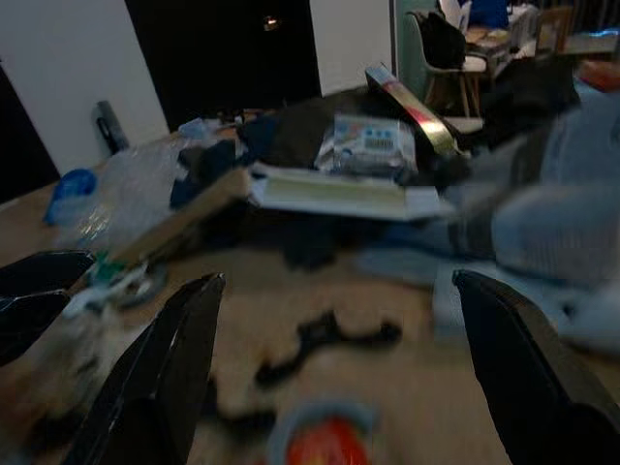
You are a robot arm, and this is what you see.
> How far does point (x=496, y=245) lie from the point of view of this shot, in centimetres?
25.7 centimeters
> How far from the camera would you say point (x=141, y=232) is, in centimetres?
35.5 centimeters
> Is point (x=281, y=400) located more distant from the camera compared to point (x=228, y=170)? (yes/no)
No
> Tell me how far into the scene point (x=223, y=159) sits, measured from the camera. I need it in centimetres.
37.2 centimeters
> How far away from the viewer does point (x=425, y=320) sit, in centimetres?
24.3 centimeters
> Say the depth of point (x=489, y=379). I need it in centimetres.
9.0 centimeters
